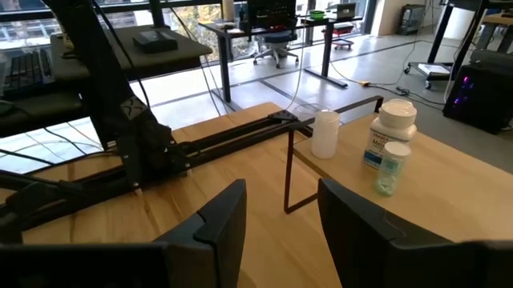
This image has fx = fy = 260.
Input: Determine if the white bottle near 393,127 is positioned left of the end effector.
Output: no
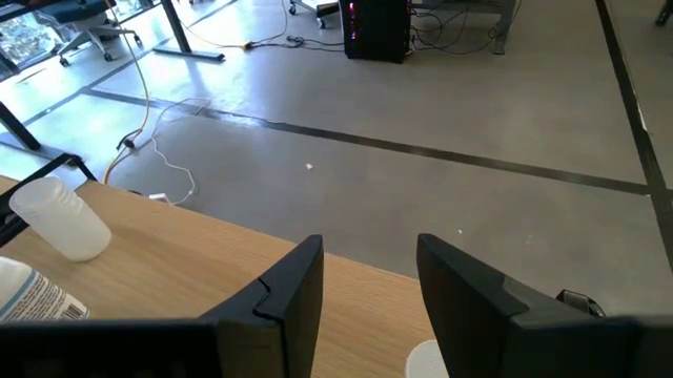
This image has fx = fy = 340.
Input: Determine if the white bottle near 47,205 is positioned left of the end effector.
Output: yes
